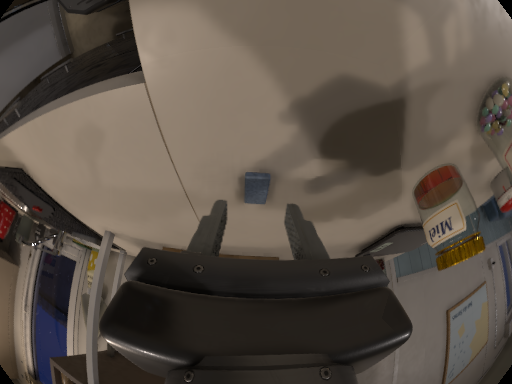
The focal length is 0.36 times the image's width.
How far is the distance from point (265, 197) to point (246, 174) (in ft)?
0.12

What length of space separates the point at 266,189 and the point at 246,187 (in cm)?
1.8

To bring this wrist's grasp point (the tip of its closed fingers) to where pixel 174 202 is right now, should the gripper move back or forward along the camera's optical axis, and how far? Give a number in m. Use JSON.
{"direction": "forward", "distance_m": 0.046}

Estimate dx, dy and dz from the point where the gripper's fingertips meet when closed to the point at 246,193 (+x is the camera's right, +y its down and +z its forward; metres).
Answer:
(-0.009, -0.016, 0.011)

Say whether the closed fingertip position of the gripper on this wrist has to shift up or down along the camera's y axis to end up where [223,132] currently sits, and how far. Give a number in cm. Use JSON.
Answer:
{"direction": "up", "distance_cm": 5.8}

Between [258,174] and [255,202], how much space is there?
41mm

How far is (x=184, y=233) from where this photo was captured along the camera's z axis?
30.2 cm

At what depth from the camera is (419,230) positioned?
24.0 cm

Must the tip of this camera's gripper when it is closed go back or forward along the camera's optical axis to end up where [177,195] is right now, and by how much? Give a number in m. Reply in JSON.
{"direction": "forward", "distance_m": 0.032}

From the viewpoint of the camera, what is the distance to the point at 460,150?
0.344ft

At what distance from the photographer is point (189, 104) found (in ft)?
0.34

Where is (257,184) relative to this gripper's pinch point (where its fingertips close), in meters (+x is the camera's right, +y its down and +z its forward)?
(0.001, -0.024, -0.002)

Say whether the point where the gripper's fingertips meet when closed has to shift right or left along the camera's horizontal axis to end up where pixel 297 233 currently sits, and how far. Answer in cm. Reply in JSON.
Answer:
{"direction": "right", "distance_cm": 2.7}

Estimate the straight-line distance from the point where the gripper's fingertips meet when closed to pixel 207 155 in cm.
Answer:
6.4

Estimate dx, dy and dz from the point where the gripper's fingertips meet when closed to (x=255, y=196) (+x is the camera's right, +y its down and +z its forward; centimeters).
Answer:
(-0.1, -1.3, 1.5)

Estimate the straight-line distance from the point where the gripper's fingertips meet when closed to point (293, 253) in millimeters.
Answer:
54

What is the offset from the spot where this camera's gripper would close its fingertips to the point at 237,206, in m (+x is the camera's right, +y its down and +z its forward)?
(-0.021, -0.001, 0.047)

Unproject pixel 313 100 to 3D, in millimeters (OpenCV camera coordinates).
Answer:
(34, -55, 98)

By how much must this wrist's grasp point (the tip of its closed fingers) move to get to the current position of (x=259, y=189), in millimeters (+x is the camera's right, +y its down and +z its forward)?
(3, -20, 5)

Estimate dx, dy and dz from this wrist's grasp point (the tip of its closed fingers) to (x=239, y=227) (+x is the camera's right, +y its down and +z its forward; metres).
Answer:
(-0.024, 0.033, 0.100)
